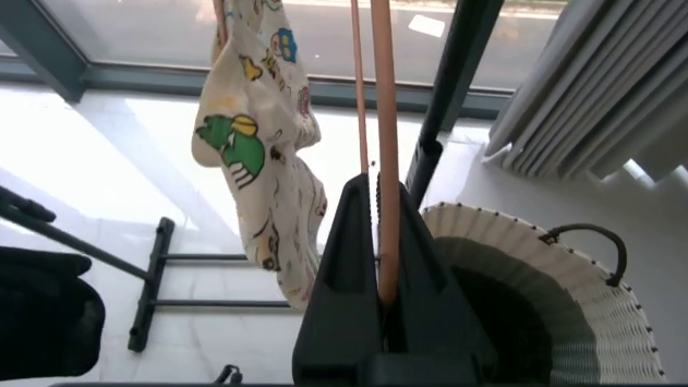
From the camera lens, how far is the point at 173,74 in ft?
4.10

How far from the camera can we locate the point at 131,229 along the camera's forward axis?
1.06 m

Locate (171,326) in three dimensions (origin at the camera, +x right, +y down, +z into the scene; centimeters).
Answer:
(-47.4, 36.5, 95.9)

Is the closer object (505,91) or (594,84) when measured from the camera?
(594,84)

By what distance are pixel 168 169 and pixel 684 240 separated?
1674mm

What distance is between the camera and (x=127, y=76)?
1.25 metres

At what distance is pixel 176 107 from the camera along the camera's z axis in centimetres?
124.3

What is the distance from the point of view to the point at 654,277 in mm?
1058

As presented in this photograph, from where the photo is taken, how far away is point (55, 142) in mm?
1164

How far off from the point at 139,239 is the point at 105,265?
0.11 m

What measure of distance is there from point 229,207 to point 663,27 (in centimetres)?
116.3

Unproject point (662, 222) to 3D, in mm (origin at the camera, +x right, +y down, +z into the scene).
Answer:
(1033, 96, 1136)

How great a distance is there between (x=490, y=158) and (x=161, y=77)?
119.2 cm

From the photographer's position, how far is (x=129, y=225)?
106.4 cm

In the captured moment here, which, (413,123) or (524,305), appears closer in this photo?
(524,305)

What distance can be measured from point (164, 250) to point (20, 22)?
0.85m

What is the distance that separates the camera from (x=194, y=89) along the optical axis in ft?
4.04

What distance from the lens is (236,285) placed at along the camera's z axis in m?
1.00

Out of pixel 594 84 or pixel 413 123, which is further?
pixel 413 123

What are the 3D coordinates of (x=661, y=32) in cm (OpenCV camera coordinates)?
(68.3, -34.7, 75.3)

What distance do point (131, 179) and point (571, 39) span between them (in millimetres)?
1296
